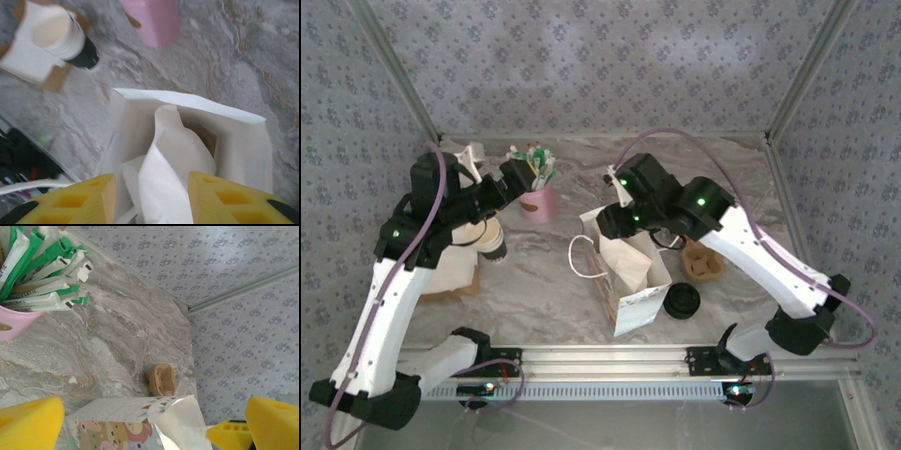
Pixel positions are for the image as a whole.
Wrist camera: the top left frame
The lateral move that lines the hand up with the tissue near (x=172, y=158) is 20 mm right.
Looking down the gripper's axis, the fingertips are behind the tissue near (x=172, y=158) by 65 mm.
